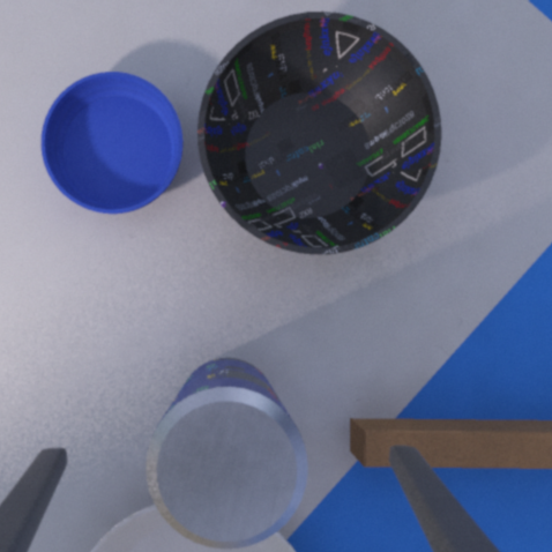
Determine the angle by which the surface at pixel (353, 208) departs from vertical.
41°
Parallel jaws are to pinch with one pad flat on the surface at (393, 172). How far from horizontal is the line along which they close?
36°
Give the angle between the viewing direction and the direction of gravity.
7°
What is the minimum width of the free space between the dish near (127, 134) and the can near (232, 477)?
90 mm
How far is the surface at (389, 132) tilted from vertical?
38°
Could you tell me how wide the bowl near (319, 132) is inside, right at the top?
112 mm
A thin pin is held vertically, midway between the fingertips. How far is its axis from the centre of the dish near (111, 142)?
142 mm
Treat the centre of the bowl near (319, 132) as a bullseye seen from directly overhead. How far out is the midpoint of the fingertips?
132 mm
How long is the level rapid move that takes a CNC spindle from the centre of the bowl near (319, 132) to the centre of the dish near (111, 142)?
106 mm
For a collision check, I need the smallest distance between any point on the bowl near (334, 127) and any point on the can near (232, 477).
60 mm
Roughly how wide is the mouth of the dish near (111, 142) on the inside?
72 mm
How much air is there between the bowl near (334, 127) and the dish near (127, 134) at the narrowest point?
17 mm
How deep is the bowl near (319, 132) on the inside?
37 mm
